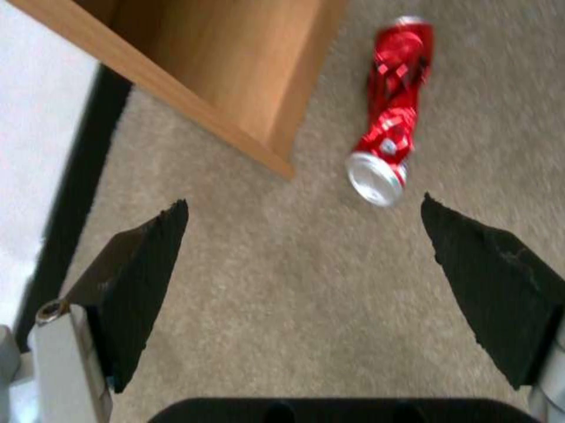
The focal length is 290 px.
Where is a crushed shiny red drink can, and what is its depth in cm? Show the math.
Location: (403, 51)
Opposite edges: (368, 104), (417, 115)
Apparent size = sqrt((417 - 368)^2 + (115 - 104)^2) = 50 px
Physical size: about 4.6 cm
Distance = focal length * physical size / apparent size = 290 * 4.6 / 50 = 26.7 cm
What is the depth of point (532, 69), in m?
0.25
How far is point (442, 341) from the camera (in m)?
0.26
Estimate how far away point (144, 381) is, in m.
0.39
